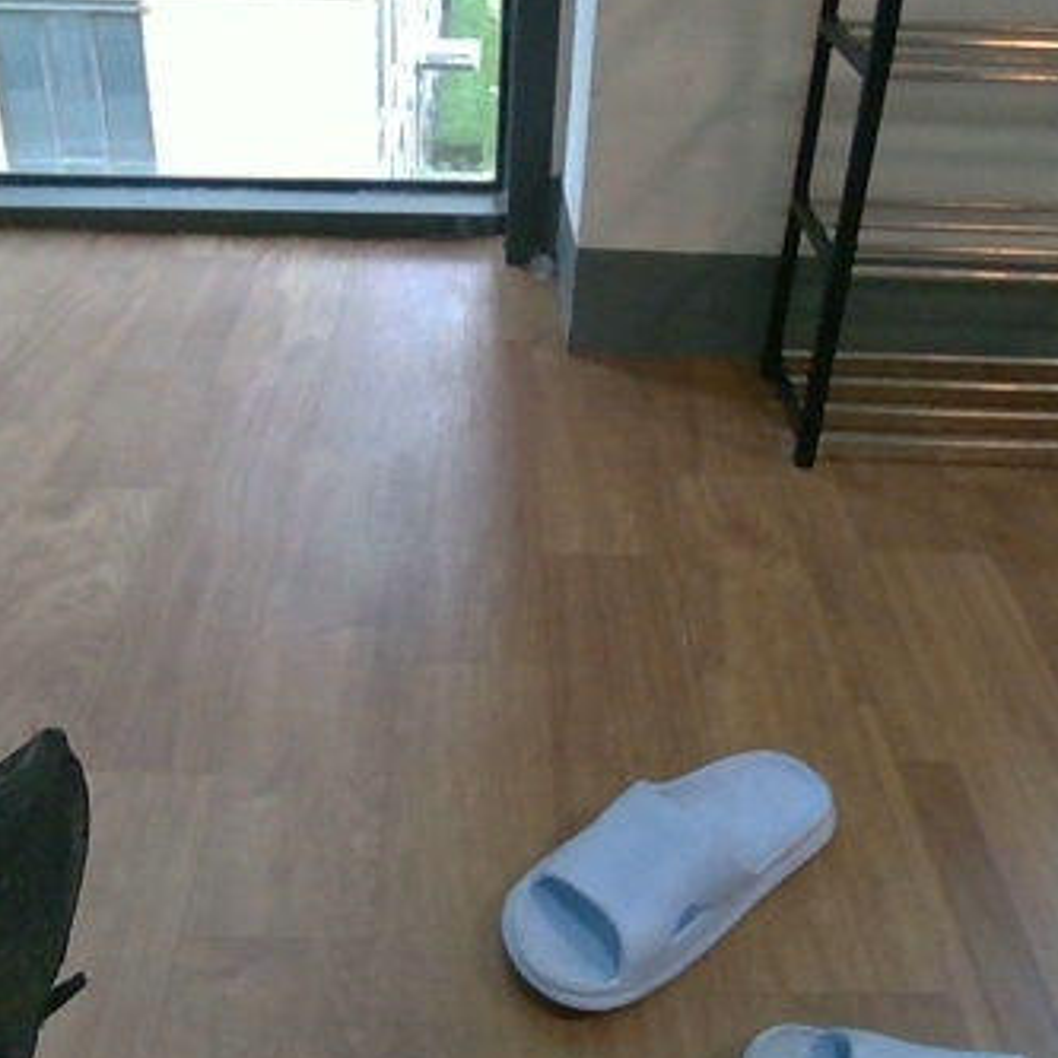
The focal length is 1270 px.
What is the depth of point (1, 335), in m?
1.38
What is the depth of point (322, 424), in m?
1.20
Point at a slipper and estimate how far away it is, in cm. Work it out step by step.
Pixel: (627, 903)
Edges: (613, 805), (720, 935)
Apparent span = √((720 - 613)² + (935 - 805)²) = 168 px
Actual span ≈ 8.7 cm
Distance = focal length · actual span / apparent span = 1270 · 8.7 / 168 = 65.8 cm
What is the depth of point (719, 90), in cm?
118.2
